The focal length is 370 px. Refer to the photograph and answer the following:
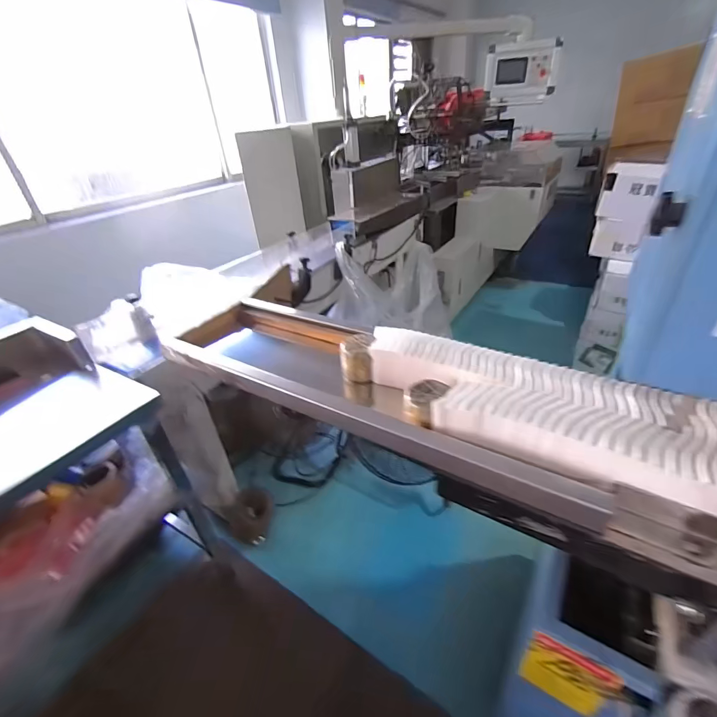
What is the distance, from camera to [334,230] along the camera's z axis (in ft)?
5.92

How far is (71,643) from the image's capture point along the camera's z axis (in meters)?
1.27

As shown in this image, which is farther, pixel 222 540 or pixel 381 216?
pixel 381 216

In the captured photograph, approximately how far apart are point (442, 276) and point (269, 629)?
2.04m

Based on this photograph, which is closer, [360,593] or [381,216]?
[360,593]

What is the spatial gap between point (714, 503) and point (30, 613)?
122.8 cm

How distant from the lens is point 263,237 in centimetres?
222.0

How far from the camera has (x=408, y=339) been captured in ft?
2.63

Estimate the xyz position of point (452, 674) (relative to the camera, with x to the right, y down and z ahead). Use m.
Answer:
(0.364, 1.215, 1.430)

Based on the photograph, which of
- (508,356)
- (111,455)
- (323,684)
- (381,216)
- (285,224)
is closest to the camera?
(508,356)

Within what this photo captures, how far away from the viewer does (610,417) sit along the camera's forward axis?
1.848ft

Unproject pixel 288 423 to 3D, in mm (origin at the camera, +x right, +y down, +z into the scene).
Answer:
(-347, 319, 1836)

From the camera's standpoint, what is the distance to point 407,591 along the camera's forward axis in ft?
5.25

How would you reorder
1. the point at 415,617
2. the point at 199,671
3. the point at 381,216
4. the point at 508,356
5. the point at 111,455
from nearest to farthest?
1. the point at 508,356
2. the point at 111,455
3. the point at 199,671
4. the point at 415,617
5. the point at 381,216

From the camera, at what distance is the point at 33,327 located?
3.553 ft

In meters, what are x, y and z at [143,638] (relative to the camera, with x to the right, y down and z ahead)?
(-0.626, 0.814, 1.079)

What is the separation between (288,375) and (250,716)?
114.7 centimetres

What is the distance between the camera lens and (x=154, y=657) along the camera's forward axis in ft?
3.57

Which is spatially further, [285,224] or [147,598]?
[285,224]

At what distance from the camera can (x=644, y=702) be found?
1.626 ft

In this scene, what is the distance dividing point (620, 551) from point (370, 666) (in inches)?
53.54

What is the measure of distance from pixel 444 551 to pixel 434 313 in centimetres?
119.9

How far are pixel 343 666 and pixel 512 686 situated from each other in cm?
87.6
